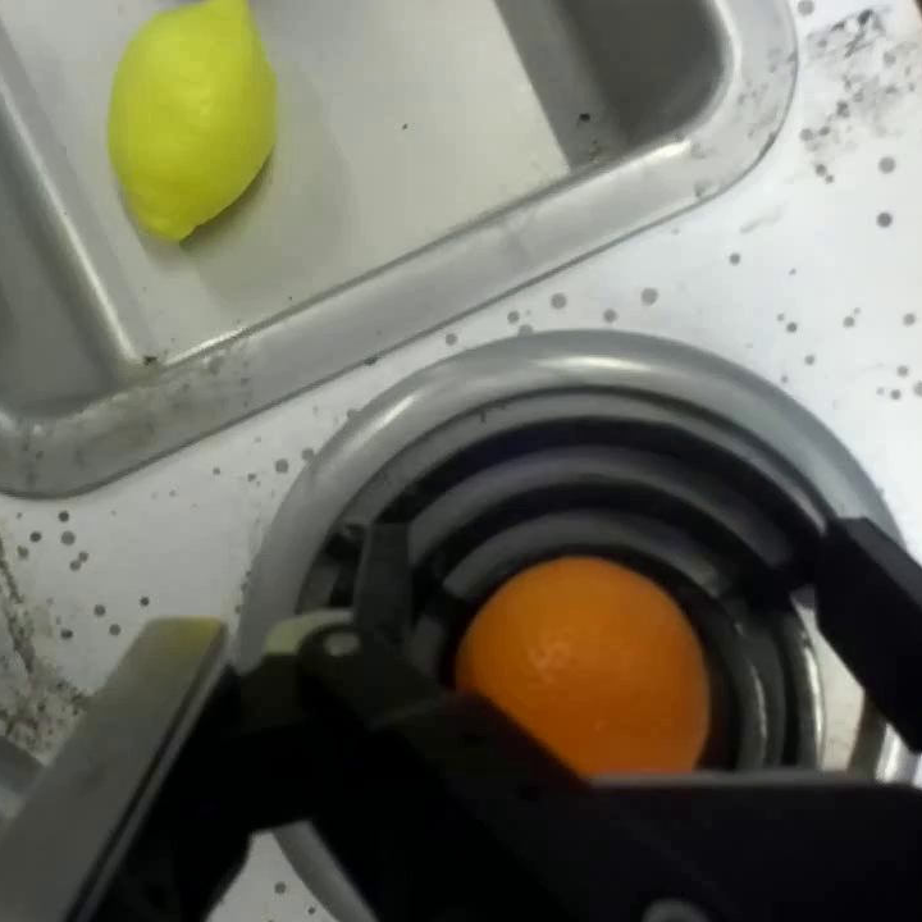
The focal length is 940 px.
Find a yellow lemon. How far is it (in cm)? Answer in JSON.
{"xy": [195, 87], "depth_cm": 21.6}
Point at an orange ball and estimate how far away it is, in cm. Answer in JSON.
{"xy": [583, 657], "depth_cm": 15.2}
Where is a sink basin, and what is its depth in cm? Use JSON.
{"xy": [514, 126], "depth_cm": 24.4}
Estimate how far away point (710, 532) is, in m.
0.186
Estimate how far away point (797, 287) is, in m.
0.197
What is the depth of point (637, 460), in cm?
18.8
